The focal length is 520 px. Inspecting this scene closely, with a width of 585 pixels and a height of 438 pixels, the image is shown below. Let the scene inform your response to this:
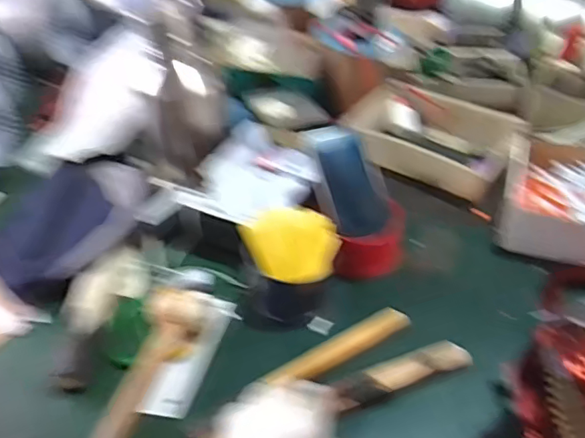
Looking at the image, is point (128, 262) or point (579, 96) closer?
point (128, 262)

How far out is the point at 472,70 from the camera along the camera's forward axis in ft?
3.295

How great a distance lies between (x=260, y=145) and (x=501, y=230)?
0.389m

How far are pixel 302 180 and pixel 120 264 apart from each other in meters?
0.270

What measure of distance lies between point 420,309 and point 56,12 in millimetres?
879

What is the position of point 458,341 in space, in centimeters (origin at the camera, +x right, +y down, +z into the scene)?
(22.9, 17.0, 68.9)

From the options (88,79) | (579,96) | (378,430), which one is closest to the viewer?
(378,430)

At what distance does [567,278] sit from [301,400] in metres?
0.442

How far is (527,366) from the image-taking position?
44.4 cm

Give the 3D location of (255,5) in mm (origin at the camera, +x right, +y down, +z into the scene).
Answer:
(-74, -461, 1166)

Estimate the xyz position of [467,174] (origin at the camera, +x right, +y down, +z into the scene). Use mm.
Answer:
(262, -66, 755)

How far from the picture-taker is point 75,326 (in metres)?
0.591

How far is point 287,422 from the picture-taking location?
1.412ft

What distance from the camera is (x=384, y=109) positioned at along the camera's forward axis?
0.894 metres

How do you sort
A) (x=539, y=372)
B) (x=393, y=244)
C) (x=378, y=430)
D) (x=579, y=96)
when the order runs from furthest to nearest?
(x=579, y=96) > (x=393, y=244) > (x=378, y=430) > (x=539, y=372)

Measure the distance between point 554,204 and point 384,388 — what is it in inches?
14.39

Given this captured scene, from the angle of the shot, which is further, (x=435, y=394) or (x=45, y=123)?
(x=45, y=123)

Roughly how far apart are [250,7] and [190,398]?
0.903m

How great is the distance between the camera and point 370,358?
30.22 inches

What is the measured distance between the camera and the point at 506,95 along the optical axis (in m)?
0.948

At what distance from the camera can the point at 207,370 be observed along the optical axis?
57.8cm

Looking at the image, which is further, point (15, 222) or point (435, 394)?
point (15, 222)

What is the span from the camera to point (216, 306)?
2.043ft
